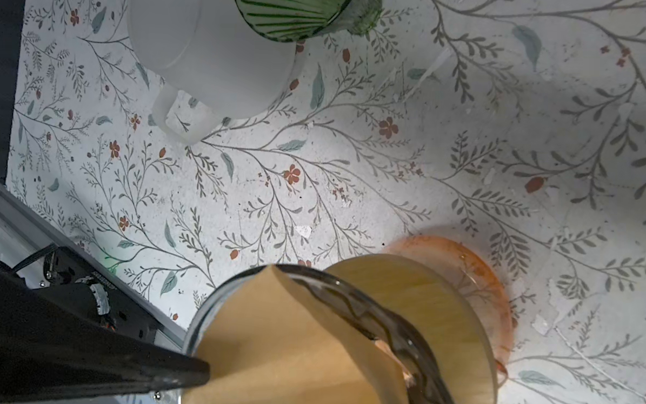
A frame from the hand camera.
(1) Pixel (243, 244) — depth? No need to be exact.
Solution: 331 mm.
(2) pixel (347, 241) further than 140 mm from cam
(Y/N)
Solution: Y.
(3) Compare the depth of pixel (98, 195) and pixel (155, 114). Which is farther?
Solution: Pixel (98, 195).
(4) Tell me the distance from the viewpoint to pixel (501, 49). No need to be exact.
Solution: 220 mm.
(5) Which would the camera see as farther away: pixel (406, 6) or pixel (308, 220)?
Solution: Pixel (308, 220).
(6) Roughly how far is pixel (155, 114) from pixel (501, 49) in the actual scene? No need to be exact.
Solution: 241 mm.
